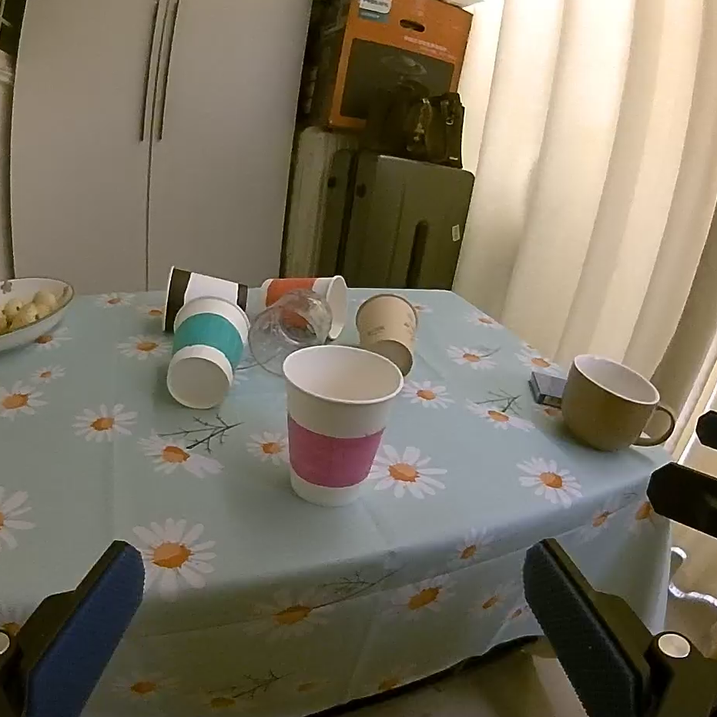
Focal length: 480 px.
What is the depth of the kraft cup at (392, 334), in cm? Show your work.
Actual span ≈ 6.1 cm
Edges: (357, 330), (415, 337)
Apparent span = √((415 - 357)² + (337 - 330)²) = 58 px
Depth = focal length · actual span / apparent span = 480 · 6.1 / 58 = 50.5 cm
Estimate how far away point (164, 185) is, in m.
1.425
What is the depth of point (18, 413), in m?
0.352
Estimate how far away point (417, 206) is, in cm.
125.3
